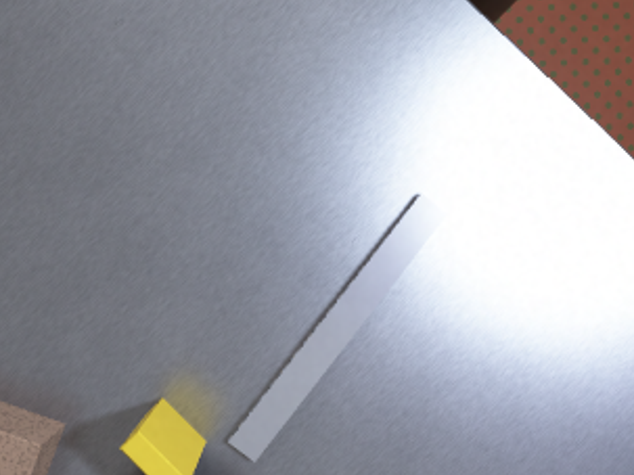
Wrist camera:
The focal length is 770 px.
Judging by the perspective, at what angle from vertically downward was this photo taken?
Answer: 2°
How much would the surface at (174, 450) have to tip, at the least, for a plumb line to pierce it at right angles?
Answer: 89°
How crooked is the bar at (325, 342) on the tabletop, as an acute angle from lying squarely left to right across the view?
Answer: 52°
